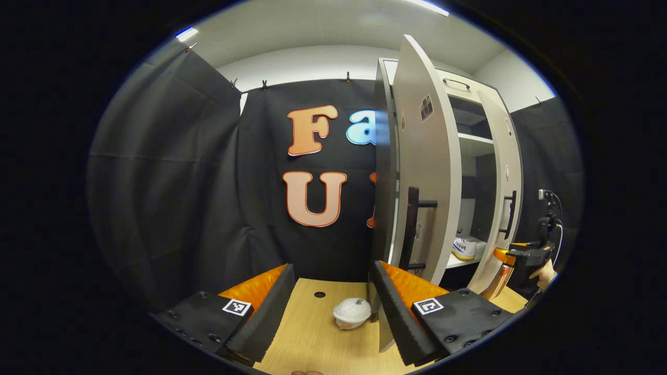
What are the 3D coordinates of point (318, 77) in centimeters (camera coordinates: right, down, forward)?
(-10.3, -95.3, 97.5)

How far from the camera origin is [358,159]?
0.77 metres

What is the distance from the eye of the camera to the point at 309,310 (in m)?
0.52

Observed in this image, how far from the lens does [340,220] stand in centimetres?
79.2

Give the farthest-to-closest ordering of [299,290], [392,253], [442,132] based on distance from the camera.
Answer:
1. [299,290]
2. [392,253]
3. [442,132]

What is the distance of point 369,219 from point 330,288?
1.508 ft

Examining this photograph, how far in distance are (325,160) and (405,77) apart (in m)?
0.58

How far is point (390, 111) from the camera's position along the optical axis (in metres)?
0.39

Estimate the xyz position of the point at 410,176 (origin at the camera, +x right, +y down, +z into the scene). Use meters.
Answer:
(0.151, -0.030, 0.295)

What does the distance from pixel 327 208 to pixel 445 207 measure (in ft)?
2.18

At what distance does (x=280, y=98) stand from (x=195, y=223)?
91.3 centimetres

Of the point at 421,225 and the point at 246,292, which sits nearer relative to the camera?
the point at 246,292

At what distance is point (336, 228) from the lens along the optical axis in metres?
0.80

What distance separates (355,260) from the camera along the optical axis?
0.80 metres

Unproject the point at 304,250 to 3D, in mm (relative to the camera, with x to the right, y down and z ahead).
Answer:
(-149, 368, 831)

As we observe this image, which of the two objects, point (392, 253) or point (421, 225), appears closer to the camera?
point (421, 225)

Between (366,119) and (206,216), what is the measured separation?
0.94 meters

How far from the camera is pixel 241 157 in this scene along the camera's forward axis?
0.81 m

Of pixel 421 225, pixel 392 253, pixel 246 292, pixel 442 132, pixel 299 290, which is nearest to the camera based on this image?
pixel 246 292

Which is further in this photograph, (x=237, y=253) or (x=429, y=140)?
(x=237, y=253)

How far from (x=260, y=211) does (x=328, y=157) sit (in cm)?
48.7

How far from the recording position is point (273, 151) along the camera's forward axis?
847mm

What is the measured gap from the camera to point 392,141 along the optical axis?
0.38 metres
